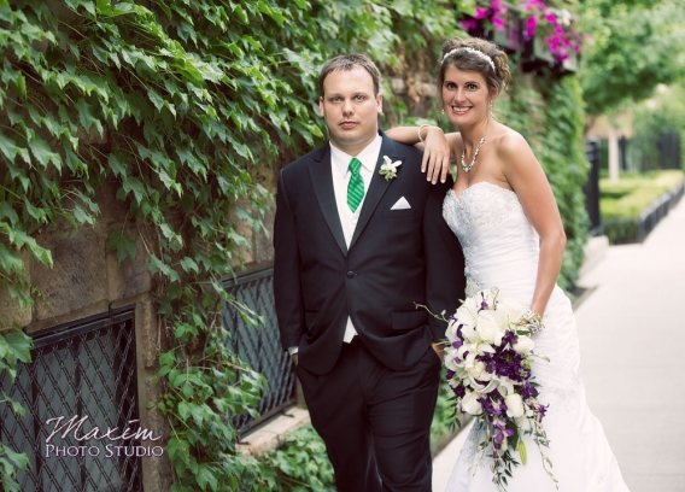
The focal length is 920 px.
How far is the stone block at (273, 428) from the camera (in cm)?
481.8
